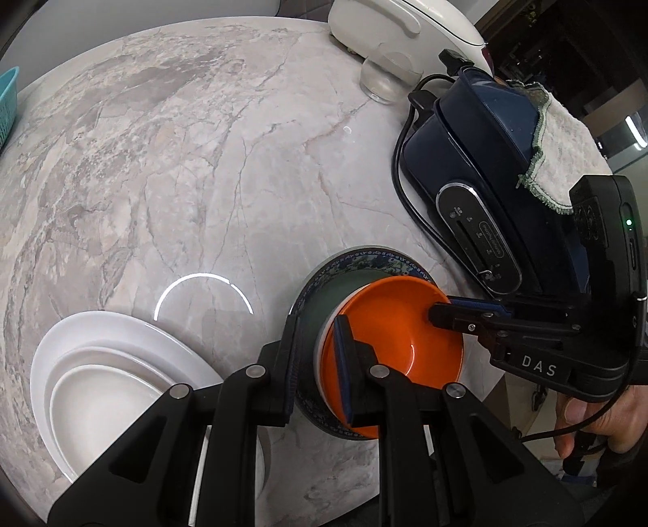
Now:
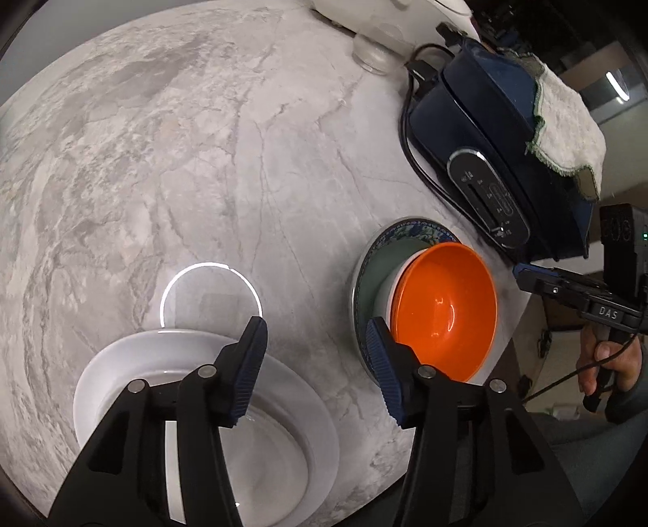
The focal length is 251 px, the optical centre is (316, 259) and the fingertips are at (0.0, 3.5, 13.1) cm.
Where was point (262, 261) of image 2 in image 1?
[219, 271]
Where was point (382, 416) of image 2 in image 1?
[323, 450]
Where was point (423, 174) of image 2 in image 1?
[410, 207]
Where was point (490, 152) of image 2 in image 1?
[482, 186]
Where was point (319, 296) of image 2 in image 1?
[269, 315]
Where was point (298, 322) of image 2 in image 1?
[244, 336]
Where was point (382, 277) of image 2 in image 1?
[331, 306]
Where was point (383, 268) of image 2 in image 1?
[336, 297]
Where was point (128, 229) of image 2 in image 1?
[110, 220]
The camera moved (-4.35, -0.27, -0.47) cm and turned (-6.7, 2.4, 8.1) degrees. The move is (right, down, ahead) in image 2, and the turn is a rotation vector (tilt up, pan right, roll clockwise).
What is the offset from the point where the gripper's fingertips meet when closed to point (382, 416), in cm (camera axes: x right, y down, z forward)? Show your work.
Same point in image 1: (323, 450)
Lens distortion: too large to triangulate
Estimated depth ≈ 20.5 cm
Right of the camera ≈ 6.5 cm
Down from the camera ≈ 15.4 cm
From the fingertips = (right, down, depth) - fingertips = (6.5, 15.4, 20.5) - (0.0, 3.5, 13.1) = (6.5, 11.9, 7.4) cm
If I closed now, would that point be between the fingertips? no
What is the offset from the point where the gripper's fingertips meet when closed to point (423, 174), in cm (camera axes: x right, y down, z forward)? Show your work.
Same point in image 1: (410, 207)
Lens distortion: too large to triangulate
Estimated depth ≈ 27.1 cm
Right of the camera ≈ 12.9 cm
Down from the camera ≈ -10.3 cm
From the fingertips = (right, down, depth) - fingertips = (12.9, -10.3, 27.1) - (0.0, 3.5, 13.1) = (12.9, -13.8, 14.0) cm
If I closed now, would that point be between the fingertips? no
